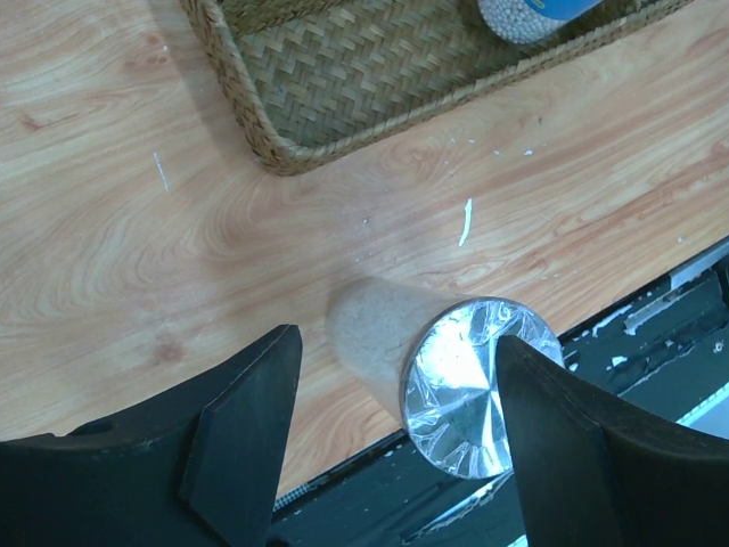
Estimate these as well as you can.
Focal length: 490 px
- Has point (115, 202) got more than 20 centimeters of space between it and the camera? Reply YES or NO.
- YES
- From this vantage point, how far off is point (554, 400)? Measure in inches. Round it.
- about 4 inches
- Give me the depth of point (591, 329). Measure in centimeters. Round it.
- about 38 centimeters
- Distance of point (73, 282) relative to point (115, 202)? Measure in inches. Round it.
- about 2 inches
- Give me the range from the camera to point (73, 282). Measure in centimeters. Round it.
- about 28 centimeters
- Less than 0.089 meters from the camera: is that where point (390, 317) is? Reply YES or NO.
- NO
